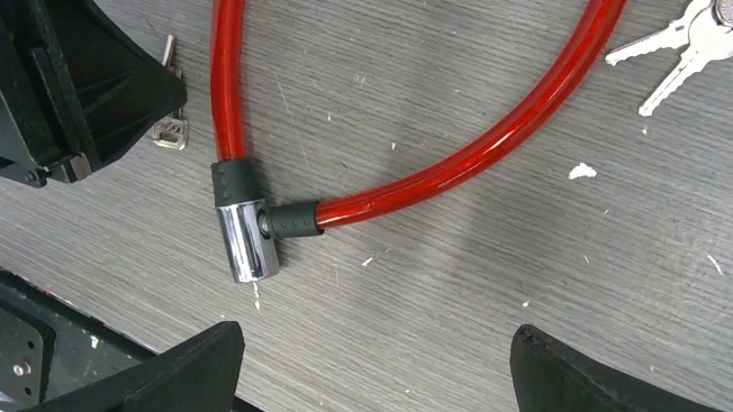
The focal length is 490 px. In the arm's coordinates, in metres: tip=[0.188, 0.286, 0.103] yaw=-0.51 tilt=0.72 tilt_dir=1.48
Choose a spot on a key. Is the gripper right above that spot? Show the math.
Key: at (716, 42)
Where the gripper would land: (439, 272)
Error right in the image ≈ 0.102 m
Error up in the image ≈ 0.095 m
Image right, in the arm's axes = (cos(yaw), sin(yaw)) = (cos(-0.51), sin(-0.51)) = (0.873, -0.488)
Image up, in the arm's axes = (-sin(yaw), cos(yaw)) = (0.488, 0.873)
Move = error right × image right + error up × image up = 0.102 × (0.873, -0.488) + 0.095 × (0.488, 0.873) = (0.135, 0.033) m
New position = tip + move = (0.188, 0.286) + (0.135, 0.033) = (0.323, 0.319) m
Length of the move = √(0.135² + 0.033²) = 0.139 m
Lined up (within 0.02 m)? 0.139 ≥ 0.02, so no
